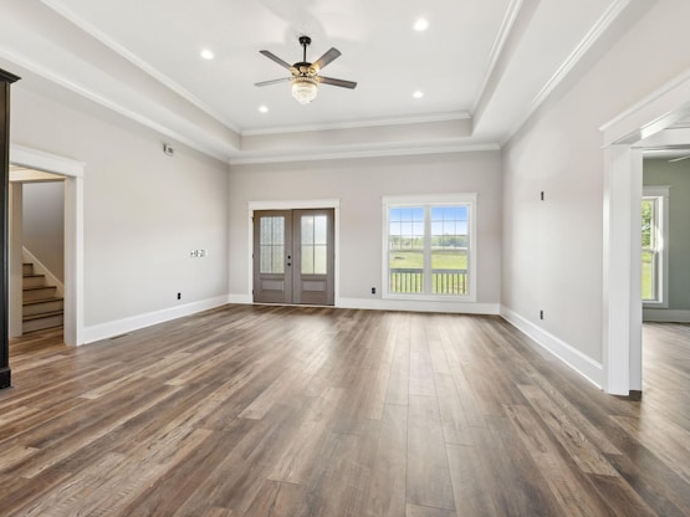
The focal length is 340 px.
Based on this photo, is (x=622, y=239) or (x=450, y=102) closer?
(x=622, y=239)

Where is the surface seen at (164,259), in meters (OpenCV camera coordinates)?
(-3.04, 0.01, 5.71)

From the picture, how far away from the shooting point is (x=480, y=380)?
10.3ft

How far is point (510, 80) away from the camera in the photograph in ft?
12.8

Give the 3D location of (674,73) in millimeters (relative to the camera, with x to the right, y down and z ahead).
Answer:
(2078, -1164, 2159)

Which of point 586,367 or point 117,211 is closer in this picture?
point 586,367

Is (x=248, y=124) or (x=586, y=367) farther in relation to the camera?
(x=248, y=124)

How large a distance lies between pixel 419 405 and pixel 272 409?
1114 millimetres

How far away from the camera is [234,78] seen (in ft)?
15.3

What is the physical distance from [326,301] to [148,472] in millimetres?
5474

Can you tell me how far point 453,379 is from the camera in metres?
3.18

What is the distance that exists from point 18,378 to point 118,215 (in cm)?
243

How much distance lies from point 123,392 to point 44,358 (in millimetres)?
1743

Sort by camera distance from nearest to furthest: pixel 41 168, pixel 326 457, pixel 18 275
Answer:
pixel 326 457
pixel 41 168
pixel 18 275

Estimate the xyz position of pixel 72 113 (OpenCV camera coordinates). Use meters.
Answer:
(-3.39, -1.81, 4.20)

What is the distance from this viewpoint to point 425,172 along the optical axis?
21.9ft

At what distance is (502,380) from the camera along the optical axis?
313 centimetres

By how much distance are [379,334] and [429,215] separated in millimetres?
2949

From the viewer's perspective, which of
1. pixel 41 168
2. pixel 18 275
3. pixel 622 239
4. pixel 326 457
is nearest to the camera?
pixel 326 457

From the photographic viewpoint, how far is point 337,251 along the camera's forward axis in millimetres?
7076

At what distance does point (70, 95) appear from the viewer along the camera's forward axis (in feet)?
13.2

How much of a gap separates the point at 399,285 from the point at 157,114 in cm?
506

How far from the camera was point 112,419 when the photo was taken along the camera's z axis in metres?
2.38
